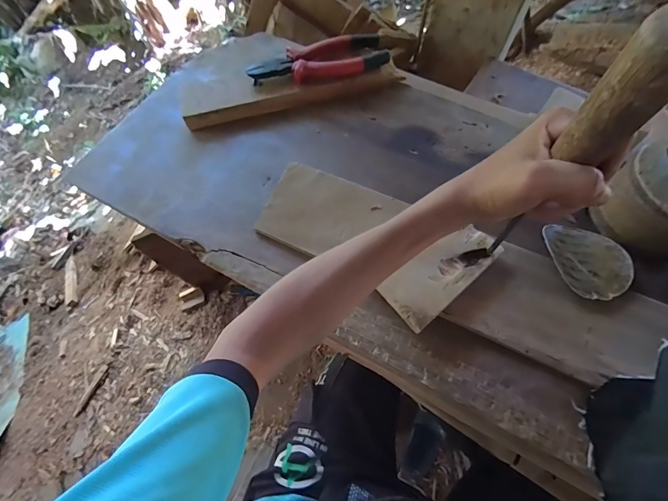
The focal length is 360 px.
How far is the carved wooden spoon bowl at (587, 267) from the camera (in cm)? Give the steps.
Edges: (545, 244), (633, 267)
Actual span across the line of sight ≈ 9.4 cm
Span in pixels = sqrt((633 - 545)^2 + (267 - 244)^2) = 91 px
Distance = focal length * actual span / span in pixels = 360 * 9.4 / 91 = 37.2 cm
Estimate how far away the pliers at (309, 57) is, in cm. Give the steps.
Edges: (250, 77), (387, 50)
Actual span across the line of sight ≈ 18.8 cm
Span in pixels = sqrt((387 - 250)^2 + (77 - 50)^2) = 140 px
Distance = focal length * actual span / span in pixels = 360 * 18.8 / 140 = 48.3 cm
